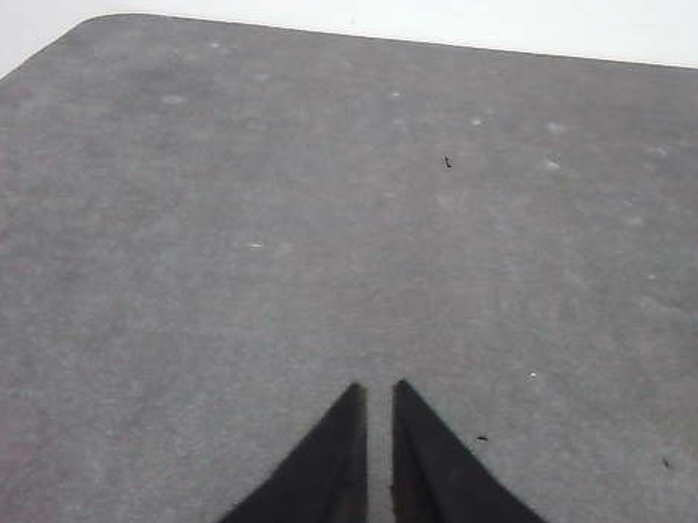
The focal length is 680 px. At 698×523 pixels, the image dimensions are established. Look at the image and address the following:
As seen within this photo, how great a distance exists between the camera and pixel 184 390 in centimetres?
28.1

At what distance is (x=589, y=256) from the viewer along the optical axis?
38.3 centimetres

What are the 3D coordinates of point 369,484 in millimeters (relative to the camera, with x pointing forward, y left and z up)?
(250, -8, -81)

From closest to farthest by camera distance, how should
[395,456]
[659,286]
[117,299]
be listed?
[395,456] → [117,299] → [659,286]

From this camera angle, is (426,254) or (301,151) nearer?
(426,254)

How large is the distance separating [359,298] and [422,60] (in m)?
0.381

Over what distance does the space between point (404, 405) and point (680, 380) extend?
0.241m

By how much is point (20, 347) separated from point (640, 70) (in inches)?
24.15

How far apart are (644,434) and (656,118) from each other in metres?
0.375

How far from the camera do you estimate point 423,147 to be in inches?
19.17

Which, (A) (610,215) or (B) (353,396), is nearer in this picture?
(B) (353,396)

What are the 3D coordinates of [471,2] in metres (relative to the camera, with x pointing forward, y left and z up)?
(0.664, -0.122, 0.258)

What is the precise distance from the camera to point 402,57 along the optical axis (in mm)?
651

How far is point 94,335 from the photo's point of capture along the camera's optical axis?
30.4 cm

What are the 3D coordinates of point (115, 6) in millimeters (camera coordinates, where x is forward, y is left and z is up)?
(684, 232, 255)

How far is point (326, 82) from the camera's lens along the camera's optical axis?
1.894 feet

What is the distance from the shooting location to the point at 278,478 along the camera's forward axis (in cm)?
9.0

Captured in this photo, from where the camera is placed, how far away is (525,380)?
298 mm

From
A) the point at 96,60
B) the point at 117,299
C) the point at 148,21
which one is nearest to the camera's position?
the point at 117,299

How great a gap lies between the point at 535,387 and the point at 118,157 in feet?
0.971

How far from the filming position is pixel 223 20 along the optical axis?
68.8cm

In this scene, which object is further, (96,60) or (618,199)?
(96,60)

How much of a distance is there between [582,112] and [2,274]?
0.451 metres
